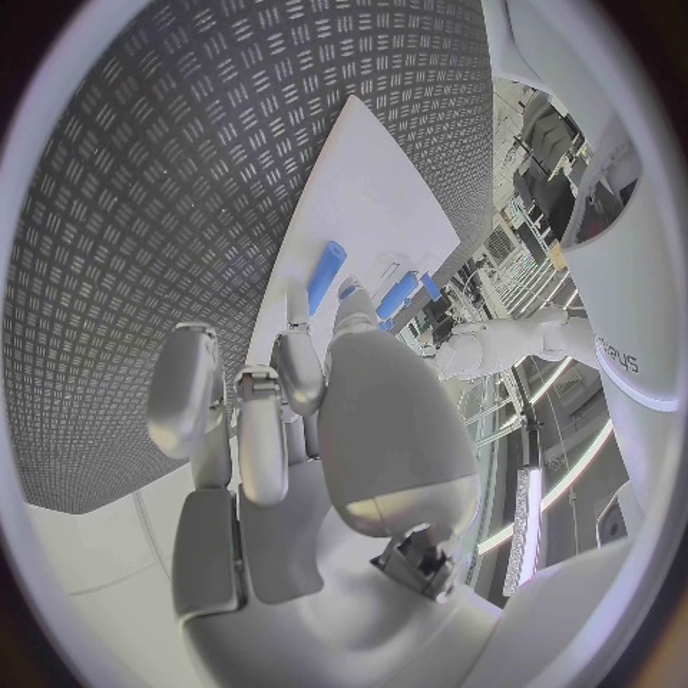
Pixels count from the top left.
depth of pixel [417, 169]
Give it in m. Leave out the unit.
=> 0.126
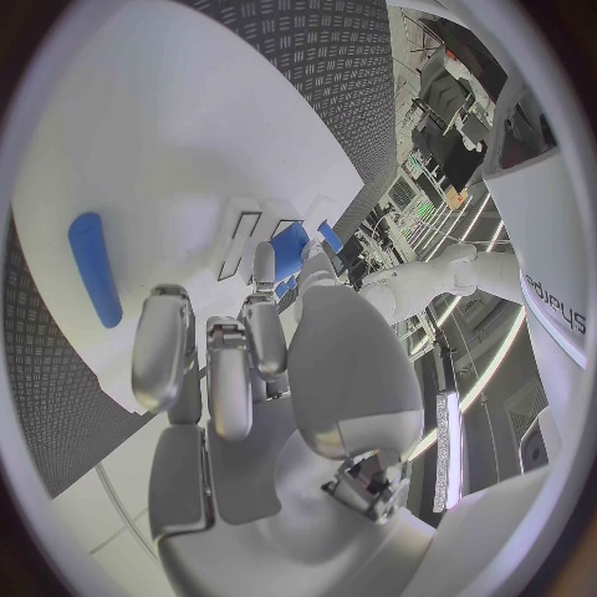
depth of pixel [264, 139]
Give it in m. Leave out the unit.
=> 0.086
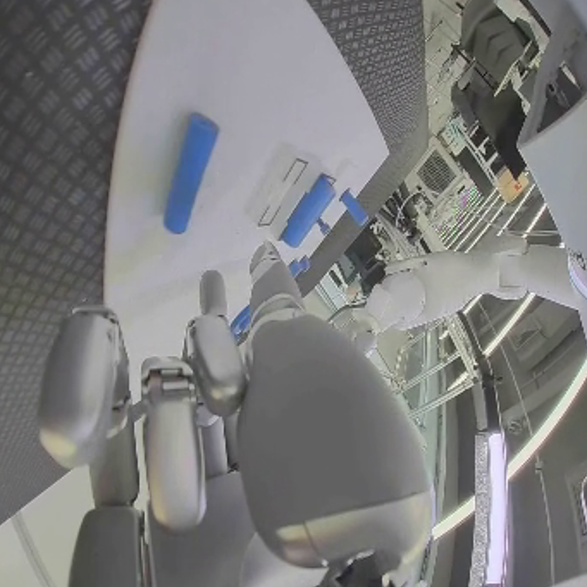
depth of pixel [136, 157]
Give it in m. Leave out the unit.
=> 0.091
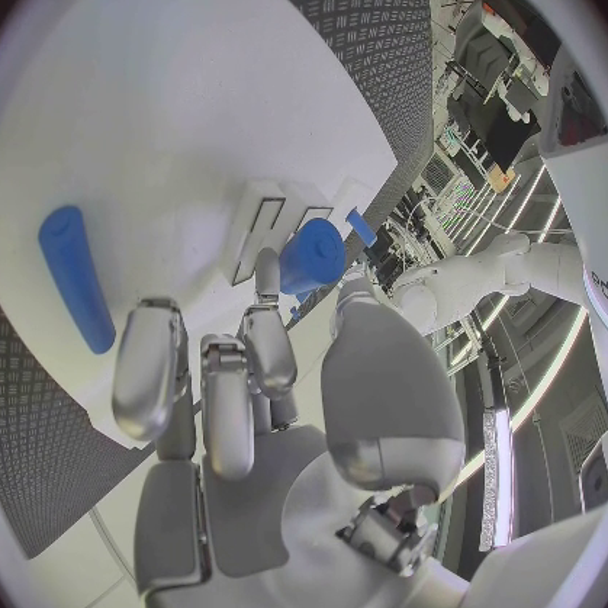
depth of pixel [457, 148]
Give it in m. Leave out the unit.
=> 1.999
